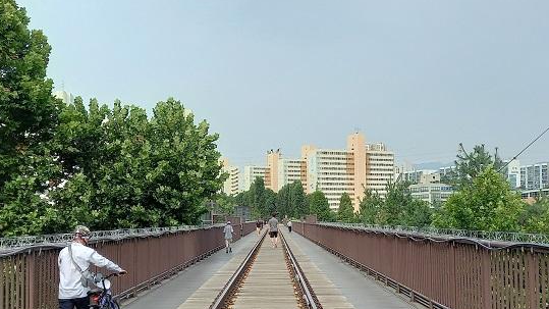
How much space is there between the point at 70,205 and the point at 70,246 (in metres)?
19.6

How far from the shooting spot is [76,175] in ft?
86.8

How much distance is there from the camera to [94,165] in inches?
1161

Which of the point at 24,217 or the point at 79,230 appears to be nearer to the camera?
the point at 79,230

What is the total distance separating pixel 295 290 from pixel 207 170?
25147 millimetres

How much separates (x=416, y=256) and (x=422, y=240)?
2.31 feet

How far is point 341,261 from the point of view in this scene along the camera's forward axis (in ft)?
85.6

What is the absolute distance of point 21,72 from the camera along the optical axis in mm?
25735

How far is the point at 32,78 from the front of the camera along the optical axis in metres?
27.0

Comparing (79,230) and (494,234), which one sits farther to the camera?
(494,234)

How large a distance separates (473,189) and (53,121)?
24.2 metres

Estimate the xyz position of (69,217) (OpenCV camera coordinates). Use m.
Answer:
(-8.54, 2.63, 25.49)

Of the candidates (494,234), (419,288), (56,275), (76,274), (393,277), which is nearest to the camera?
(76,274)

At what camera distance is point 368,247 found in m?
19.1

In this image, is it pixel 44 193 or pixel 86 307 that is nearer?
pixel 86 307

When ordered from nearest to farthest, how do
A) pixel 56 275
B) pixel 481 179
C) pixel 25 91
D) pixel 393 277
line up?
pixel 56 275 → pixel 393 277 → pixel 25 91 → pixel 481 179

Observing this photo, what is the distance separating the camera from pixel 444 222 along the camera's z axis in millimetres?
39406

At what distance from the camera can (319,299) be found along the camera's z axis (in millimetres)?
13707

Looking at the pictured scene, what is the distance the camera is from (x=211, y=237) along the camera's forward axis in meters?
32.6

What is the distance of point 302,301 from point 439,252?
372 centimetres

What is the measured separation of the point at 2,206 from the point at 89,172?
5982 mm

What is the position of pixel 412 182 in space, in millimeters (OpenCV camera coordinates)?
(14863, 2996, 67330)

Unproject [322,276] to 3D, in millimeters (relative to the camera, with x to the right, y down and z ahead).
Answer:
(1489, 3809, 19181)
